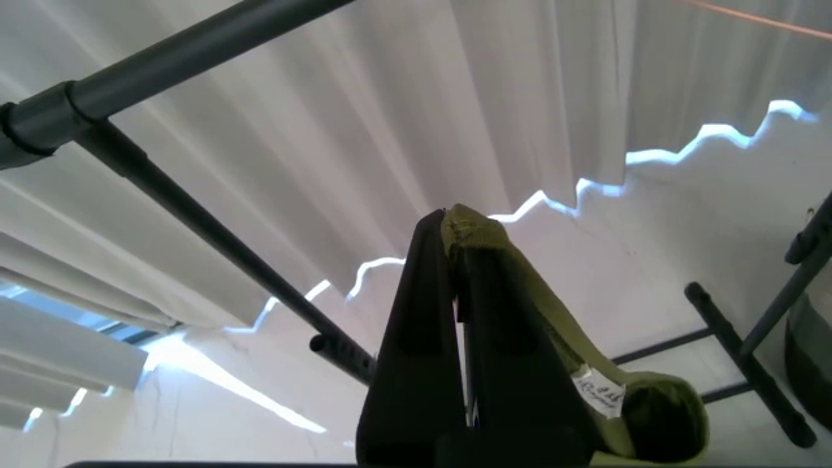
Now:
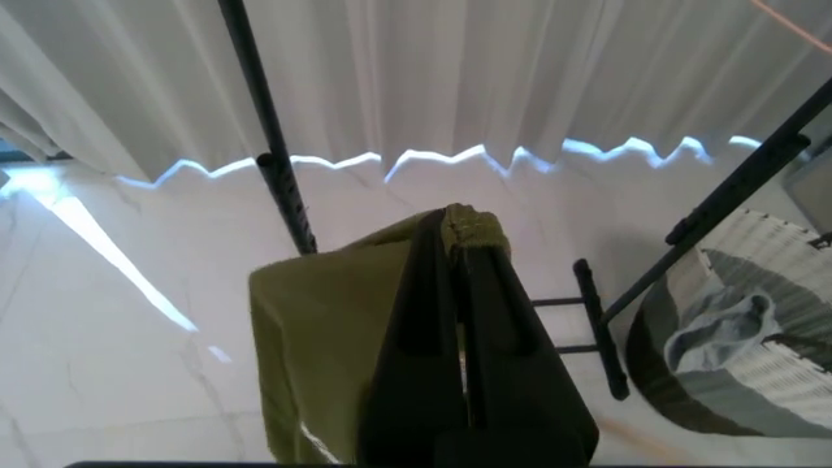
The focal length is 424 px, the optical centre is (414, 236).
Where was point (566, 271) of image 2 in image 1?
[678, 300]
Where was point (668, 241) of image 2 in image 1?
[789, 260]
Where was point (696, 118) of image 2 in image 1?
[775, 80]
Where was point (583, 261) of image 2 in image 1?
[695, 285]
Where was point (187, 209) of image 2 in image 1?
[286, 342]
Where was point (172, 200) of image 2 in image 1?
[272, 337]
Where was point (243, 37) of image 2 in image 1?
[254, 267]
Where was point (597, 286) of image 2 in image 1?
[723, 311]
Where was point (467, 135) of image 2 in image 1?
[521, 187]
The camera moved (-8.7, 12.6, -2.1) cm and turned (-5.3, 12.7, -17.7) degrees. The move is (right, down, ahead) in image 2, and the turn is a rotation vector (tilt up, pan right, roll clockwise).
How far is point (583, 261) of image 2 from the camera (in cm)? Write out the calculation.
Same point in image 1: (695, 285)
Lens distortion: small
Corrected for the turn = (695, 285) rotated by (5.3, -12.7, 17.7) degrees = (556, 303)
Parallax in y = 303 − 261 = 42 px
Pixels from centre = 303 − 236 = 67 px
Depth = (focal length × move down − pixels from centre × move ahead) / parallax = (424 × 12.6 − 67 × (-2.1)) / 42 = (5342.4 − (-140.7)) / 42 = 5483.1 / 42 = 130.6 cm
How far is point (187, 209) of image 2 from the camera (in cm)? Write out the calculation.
Same point in image 1: (286, 342)
Lens distortion: small
Corrected for the turn = (286, 342) rotated by (5.3, -12.7, 17.7) degrees = (155, 248)
Parallax in y = 248 − 209 = 39 px
Pixels from centre = 248 − 236 = 12 px
Depth = (focal length × move down − pixels from centre × move ahead) / parallax = (424 × 12.6 − 12 × (-2.1)) / 39 = (5342.4 − (-25.2)) / 39 = 5367.6 / 39 = 137.6 cm
